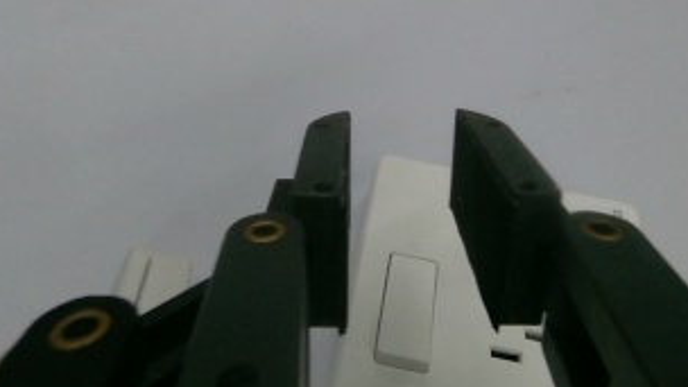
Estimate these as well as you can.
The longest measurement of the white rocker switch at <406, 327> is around 1.1 inches.
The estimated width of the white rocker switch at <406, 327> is 0.5 inches.
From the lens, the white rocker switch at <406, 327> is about 5.0 inches away.
